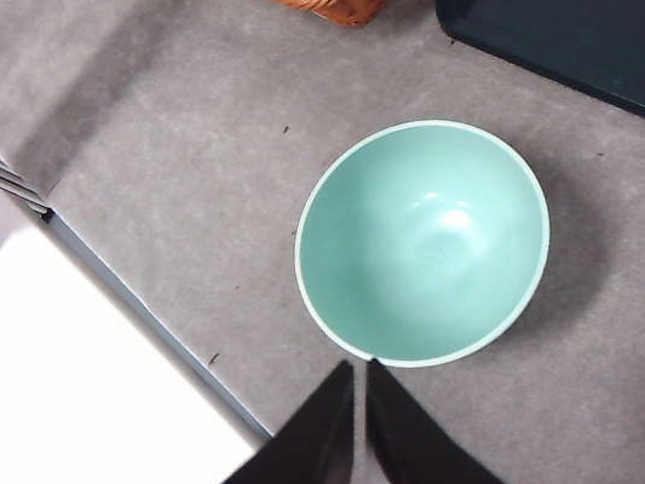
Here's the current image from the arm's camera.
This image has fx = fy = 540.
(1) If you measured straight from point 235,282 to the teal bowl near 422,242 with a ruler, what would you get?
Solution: 5 inches.
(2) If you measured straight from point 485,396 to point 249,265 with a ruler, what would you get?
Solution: 6 inches.
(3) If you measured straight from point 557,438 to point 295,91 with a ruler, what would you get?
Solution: 11 inches.
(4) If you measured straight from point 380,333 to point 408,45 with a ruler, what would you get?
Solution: 8 inches.
